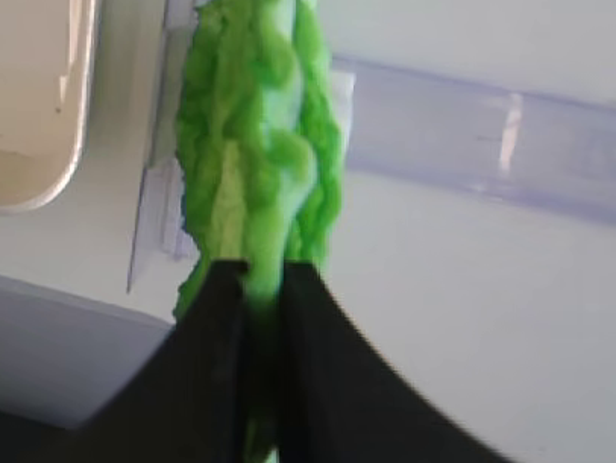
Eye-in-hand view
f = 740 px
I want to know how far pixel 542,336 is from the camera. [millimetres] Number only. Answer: 243
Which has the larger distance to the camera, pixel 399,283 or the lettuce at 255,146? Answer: pixel 399,283
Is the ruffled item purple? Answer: No, it's bright green.
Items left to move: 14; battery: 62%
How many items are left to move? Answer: There are 14 items left to move.
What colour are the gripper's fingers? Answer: Black or dark grey
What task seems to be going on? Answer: The gripper seems to be picking up or moving a leafy, ruffled item.
